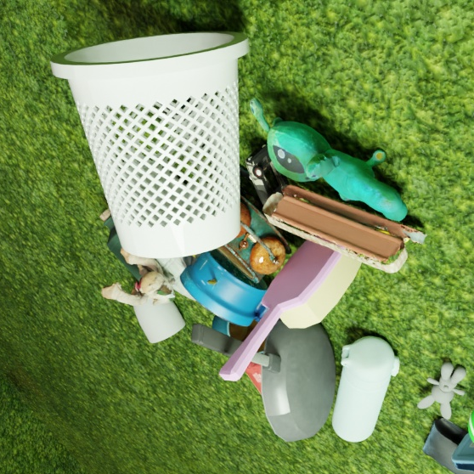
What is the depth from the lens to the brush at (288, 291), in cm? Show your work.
Edges: (335, 250), (233, 381)
Real span across the view ≈ 19.2 cm
Span in the image = √((335 - 233)² + (381 - 250)²) = 166 px
Focal length ≈ 780 px
Depth = focal length · real span / span in the image = 780 · 19.2 / 166 = 90.2 cm
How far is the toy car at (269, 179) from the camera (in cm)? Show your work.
Edges: (251, 154), (277, 193)
Real span across the view ≈ 5.6 cm
Span in the image = √((277 - 251)² + (193 - 154)²) = 47 px
Depth = focal length · real span / span in the image = 780 · 5.6 / 47 = 92.9 cm
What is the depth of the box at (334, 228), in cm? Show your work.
Edges: (265, 201), (407, 255)
Real span across the view ≈ 16.8 cm
Span in the image = √((407 - 265)² + (255 - 201)²) = 152 px
Depth = focal length · real span / span in the image = 780 · 16.8 / 152 = 86.2 cm
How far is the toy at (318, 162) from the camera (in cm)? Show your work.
Edges: (252, 98), (404, 218)
Real span across the view ≈ 20.2 cm
Span in the image = √((404 - 252)² + (218 - 98)²) = 194 px
Depth = focal length · real span / span in the image = 780 · 20.2 / 194 = 81.2 cm
